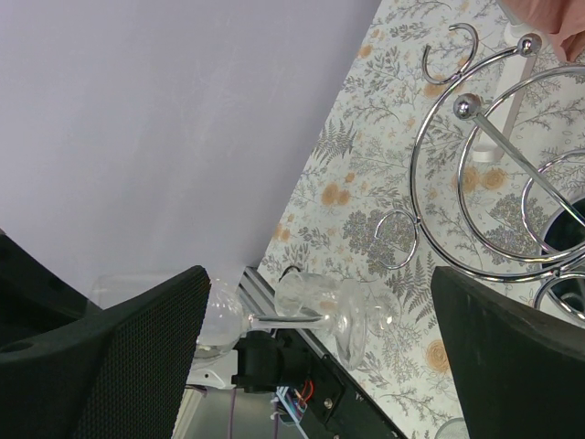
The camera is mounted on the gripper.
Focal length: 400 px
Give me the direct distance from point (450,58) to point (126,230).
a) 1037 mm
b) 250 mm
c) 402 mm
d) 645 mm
d)
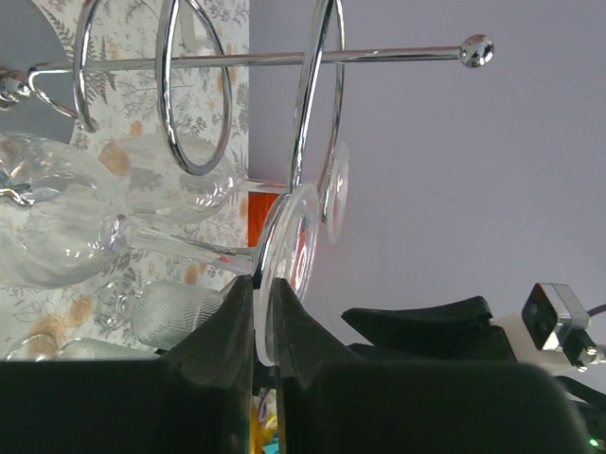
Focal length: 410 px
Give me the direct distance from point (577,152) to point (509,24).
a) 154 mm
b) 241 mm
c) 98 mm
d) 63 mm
b)
